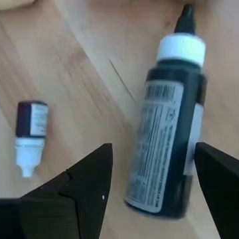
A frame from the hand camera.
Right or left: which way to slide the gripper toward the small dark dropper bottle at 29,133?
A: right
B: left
B
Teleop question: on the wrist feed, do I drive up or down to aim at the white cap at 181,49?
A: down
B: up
B
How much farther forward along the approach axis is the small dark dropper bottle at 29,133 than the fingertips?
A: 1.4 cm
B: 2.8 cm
B
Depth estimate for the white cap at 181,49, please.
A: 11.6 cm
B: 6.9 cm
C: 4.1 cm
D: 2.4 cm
A
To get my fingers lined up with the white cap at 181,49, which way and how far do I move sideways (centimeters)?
Right 1.3 cm
